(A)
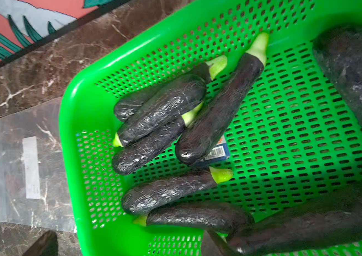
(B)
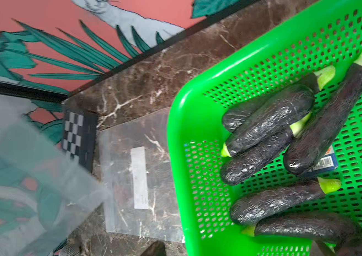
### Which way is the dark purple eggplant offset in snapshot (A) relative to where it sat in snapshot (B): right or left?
Left

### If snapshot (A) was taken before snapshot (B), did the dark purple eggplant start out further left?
Yes

